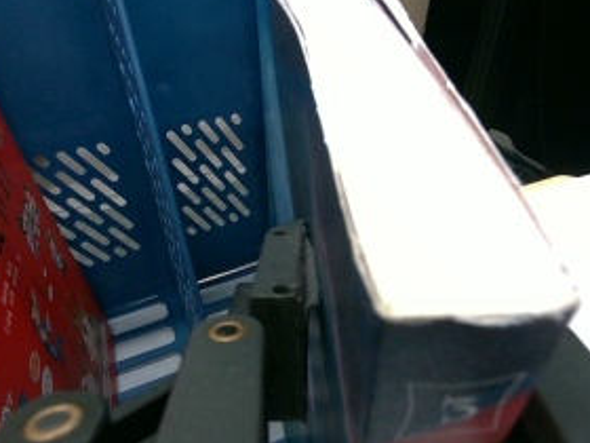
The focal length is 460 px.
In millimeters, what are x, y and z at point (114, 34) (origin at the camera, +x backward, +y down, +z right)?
(-206, -83, -79)

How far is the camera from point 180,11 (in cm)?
24.6

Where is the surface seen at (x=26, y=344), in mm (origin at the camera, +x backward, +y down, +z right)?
(-176, 47, -101)

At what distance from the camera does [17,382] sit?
162mm

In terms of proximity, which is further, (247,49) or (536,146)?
(536,146)

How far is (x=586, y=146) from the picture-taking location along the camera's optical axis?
1.206 metres

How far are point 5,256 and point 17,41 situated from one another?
10.9 cm

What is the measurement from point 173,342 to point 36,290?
13.5 cm

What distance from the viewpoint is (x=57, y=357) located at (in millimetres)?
205

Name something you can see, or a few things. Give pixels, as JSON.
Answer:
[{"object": "thick book", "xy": [441, 235]}]

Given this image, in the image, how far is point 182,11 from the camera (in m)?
0.246

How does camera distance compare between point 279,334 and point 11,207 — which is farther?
point 11,207

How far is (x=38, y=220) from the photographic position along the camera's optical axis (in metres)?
0.233

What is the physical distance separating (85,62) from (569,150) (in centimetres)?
136.2

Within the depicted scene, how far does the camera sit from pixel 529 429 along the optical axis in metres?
0.058

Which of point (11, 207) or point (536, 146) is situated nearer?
point (11, 207)

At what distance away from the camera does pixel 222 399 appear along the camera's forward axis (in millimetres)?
59

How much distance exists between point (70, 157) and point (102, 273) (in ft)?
0.298
